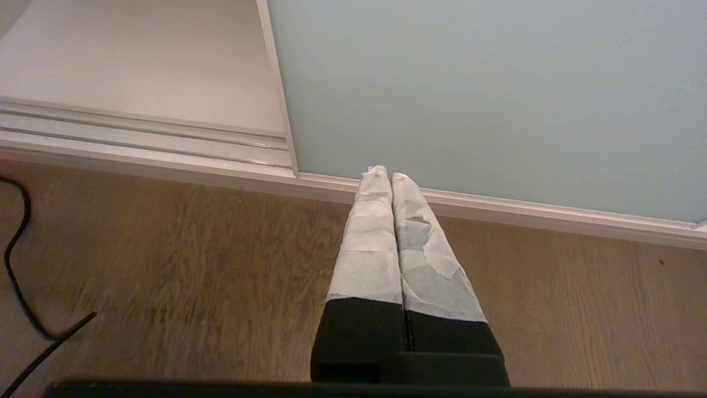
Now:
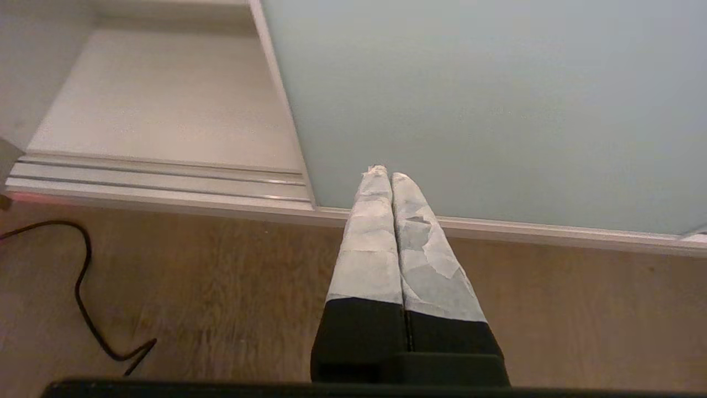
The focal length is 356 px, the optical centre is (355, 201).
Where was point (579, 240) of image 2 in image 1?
[586, 227]
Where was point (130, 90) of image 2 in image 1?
[94, 36]
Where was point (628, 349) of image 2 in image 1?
[636, 347]
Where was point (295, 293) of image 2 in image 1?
[268, 271]
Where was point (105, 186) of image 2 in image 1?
[53, 137]
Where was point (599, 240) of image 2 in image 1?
[608, 227]
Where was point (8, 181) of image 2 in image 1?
out of view
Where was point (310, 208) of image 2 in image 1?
[291, 174]
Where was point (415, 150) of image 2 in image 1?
[418, 94]
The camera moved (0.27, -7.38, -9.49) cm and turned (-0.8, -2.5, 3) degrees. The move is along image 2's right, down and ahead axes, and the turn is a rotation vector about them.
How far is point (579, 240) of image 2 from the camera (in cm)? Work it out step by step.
Same point in image 1: (586, 227)
Lens distortion: small
With the camera's turn undone = (586, 227) rotated by (0.8, 2.5, -3) degrees = (610, 210)
Disparity in x = 610 - 579 = 31 px
Pixels from centre = 610 - 355 = 255 px
Depth = (focal length * move right - pixels from centre * move ahead) / disparity = (356 * 0.27 - 255 * (-9.49)) / 31 = (96.12 - (-2419.95)) / 31 = 2516.07 / 31 = 81.2 cm
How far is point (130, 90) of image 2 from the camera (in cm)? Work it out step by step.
Same point in image 1: (94, 36)
Lens distortion: small
With the camera's turn undone = (94, 36) rotated by (0.8, 2.5, -3) degrees = (108, 48)
Disparity in y = 48 - 90 = -42 px
Pixels from centre = 48 - 201 = -153 px
Depth = (focal length * move down - pixels from centre * move ahead) / disparity = (356 * (-7.38) - (-153) * (-9.49)) / (-42) = (-2627.28 - 1451.97) / (-42) = -4079.25 / (-42) = 97.1 cm
